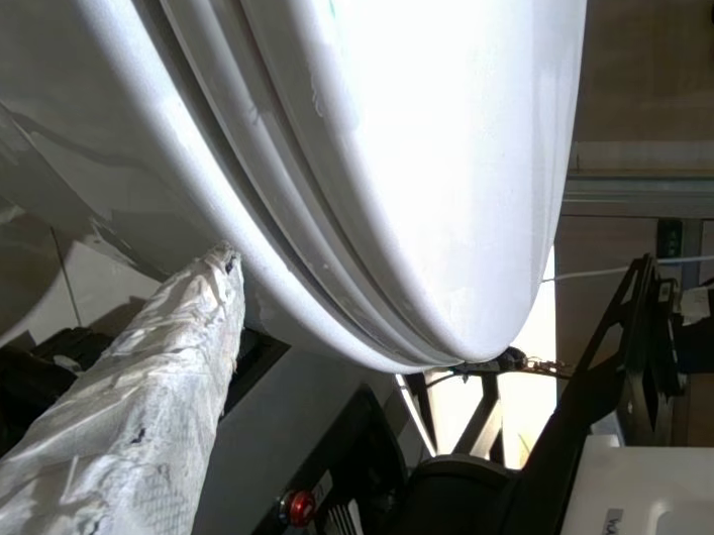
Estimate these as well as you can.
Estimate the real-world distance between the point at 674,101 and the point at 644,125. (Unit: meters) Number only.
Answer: 0.08
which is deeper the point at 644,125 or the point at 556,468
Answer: point at 644,125
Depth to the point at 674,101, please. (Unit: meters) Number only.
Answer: 1.48
